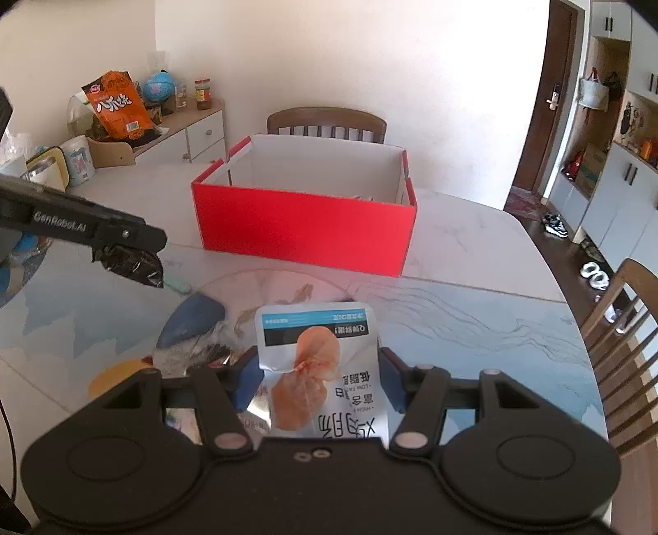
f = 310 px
Need depth of the point at (142, 275) from the camera. (Unit: m) Number only. 0.200
How much further away from here is the point at (505, 77) than the point at (447, 367)? (Unit: m) Number only. 0.523
I'd like the distance from the camera to the point at (276, 225). (Unit: m) Number only. 0.367
Which one is more in the foreground, the point at (288, 91) or the point at (538, 343)? point at (538, 343)
The point at (288, 91) to the point at (276, 225), how far? (Unit: m) Number only. 0.973
How far from the camera would you say the point at (180, 119) is? (Unit: m) Number only. 0.956
